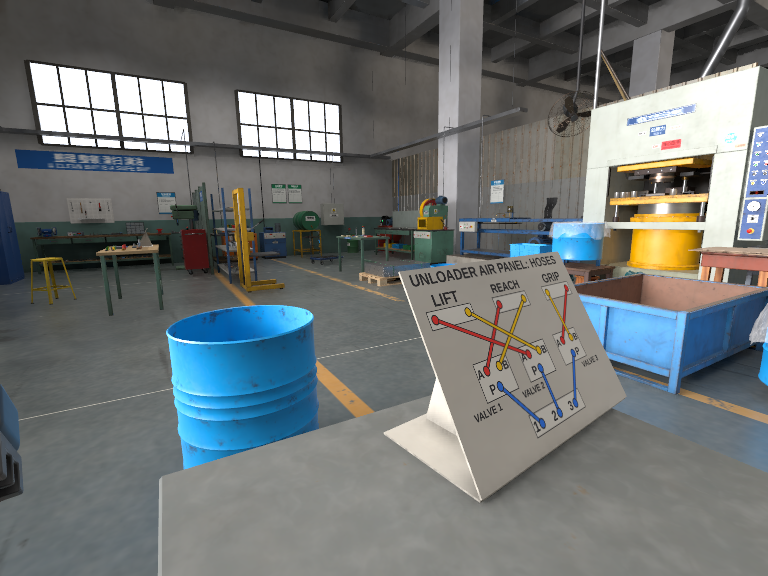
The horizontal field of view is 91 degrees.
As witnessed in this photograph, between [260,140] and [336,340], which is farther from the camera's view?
[260,140]

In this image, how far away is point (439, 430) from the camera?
0.605 m

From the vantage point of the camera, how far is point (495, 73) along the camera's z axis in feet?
48.358

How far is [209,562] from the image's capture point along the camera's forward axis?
1.253ft

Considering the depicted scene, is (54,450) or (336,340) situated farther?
(336,340)

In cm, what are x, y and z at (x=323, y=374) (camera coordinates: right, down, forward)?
(-45.8, 65.5, 286.9)

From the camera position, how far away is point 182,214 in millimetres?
9142

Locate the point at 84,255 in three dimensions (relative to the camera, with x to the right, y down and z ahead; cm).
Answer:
(-766.2, -83.1, 969.8)

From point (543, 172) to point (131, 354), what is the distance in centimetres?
823.6

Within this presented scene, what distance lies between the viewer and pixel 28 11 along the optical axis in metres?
8.548

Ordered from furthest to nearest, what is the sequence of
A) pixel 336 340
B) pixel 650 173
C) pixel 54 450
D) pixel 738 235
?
pixel 650 173
pixel 738 235
pixel 336 340
pixel 54 450

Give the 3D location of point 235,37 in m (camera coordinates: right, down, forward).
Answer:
(-4.172, -7.038, 10.651)

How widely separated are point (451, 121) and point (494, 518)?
1033.1 cm

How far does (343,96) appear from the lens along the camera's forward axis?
12444 millimetres

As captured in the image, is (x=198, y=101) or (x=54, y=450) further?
(x=198, y=101)

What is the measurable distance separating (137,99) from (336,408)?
36.281 feet

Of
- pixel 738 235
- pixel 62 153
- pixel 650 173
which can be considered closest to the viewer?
pixel 738 235

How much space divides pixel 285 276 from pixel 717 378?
6.824m

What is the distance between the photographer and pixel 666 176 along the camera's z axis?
462.9 cm

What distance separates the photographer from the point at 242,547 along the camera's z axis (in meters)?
0.399

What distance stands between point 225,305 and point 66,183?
294.15 inches

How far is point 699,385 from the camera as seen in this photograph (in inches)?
101.59

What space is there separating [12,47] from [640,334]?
1302.3cm
